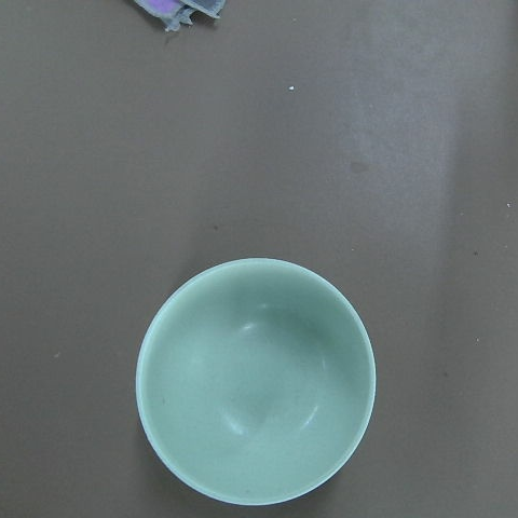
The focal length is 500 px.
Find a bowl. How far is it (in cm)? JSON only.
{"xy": [258, 377], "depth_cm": 33.0}
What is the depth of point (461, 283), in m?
0.345
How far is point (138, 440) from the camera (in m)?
0.326
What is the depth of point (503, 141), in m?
0.367
